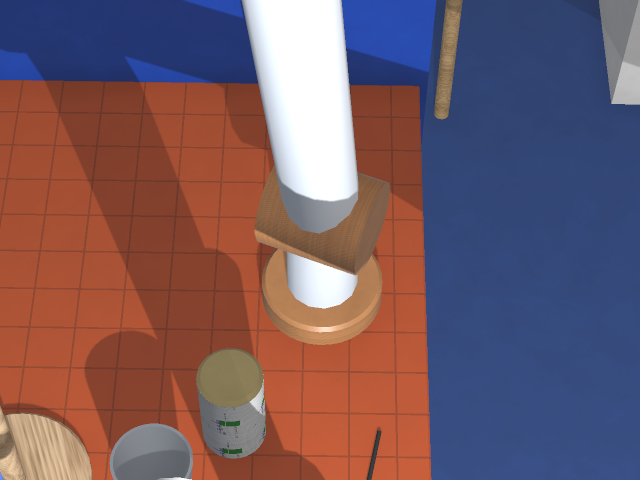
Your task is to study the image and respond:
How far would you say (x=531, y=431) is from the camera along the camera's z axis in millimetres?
2484

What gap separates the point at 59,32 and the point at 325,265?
0.467 metres

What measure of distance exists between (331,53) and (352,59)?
60.3cm

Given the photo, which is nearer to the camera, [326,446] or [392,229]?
[326,446]

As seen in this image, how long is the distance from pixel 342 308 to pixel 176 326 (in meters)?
0.185

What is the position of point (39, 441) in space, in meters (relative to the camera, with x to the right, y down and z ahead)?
(-0.290, 0.208, 1.561)

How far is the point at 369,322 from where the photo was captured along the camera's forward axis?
1.649 m

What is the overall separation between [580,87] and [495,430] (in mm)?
760

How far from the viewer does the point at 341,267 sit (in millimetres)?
1523

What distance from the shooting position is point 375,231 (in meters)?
1.554

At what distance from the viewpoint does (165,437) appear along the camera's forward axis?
1.476m

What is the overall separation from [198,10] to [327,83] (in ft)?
1.751

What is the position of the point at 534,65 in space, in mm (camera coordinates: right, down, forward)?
(415, -338, 2924)

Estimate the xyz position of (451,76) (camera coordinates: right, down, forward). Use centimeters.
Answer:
(23.9, -29.8, 275.1)

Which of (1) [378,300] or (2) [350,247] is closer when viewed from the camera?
(2) [350,247]

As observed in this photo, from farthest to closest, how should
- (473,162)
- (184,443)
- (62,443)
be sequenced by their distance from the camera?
1. (473,162)
2. (62,443)
3. (184,443)

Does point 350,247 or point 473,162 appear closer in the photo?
point 350,247

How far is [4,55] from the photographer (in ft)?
5.941

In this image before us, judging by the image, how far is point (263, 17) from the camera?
1148 millimetres

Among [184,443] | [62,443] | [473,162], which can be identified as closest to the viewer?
[184,443]

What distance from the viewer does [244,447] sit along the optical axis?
5.070 ft

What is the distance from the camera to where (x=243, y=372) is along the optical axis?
1.485 metres

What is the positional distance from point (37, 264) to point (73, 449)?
0.803 feet
